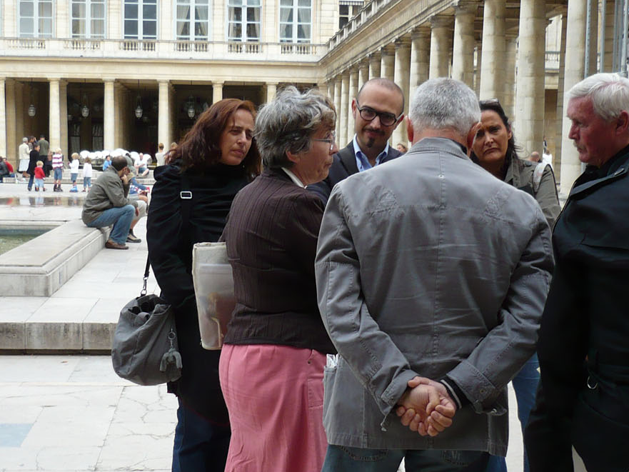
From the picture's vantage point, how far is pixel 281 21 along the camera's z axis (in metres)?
55.7

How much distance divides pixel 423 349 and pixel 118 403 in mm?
4323

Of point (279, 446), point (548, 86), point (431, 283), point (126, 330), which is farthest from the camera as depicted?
point (548, 86)

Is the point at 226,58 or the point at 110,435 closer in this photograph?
the point at 110,435

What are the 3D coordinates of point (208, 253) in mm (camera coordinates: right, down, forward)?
(-390, 63, 3636)

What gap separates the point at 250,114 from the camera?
4147mm

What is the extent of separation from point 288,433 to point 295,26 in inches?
2128

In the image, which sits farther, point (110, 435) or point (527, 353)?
point (110, 435)

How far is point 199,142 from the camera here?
408 cm

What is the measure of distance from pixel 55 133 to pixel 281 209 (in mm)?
52343

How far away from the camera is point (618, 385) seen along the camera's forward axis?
8.57 feet

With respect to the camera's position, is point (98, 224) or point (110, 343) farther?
point (98, 224)

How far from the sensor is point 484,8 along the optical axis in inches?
1092

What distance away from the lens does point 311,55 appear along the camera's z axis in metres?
55.8

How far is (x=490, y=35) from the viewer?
26.3 meters

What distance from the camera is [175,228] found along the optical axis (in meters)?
4.15

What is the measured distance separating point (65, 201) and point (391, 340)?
23582mm

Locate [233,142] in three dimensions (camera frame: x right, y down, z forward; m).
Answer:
(-0.33, -0.38, 4.09)

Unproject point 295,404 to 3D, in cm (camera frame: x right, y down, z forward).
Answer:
(-6, 55, 325)

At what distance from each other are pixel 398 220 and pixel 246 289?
0.82 meters

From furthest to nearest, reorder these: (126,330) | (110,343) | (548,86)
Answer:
(548,86) → (110,343) → (126,330)

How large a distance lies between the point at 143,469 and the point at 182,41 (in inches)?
2018

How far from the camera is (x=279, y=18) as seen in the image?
55482 mm
